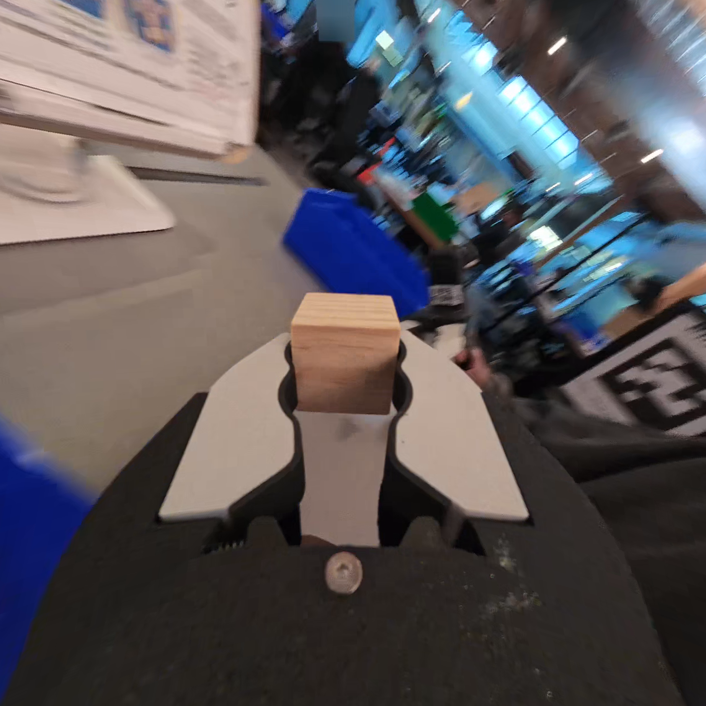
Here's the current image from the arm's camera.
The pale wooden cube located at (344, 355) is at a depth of 112 mm.
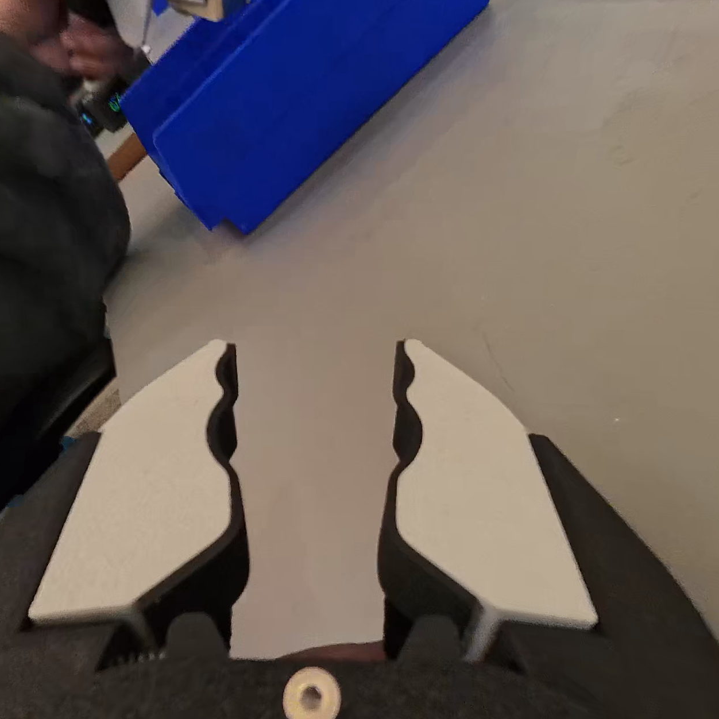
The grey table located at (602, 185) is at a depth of 233 mm.
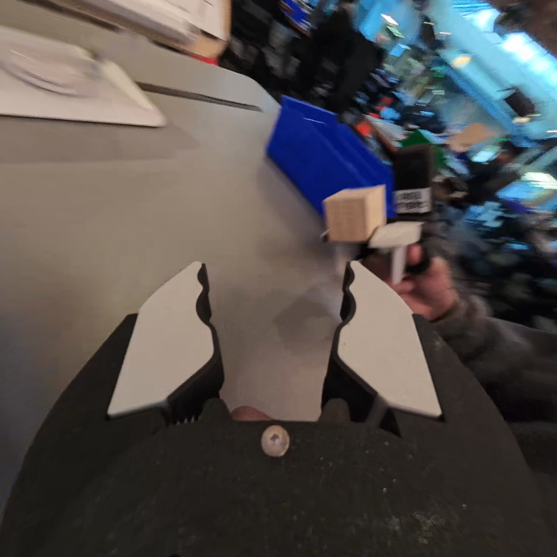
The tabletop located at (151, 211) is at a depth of 266 mm.
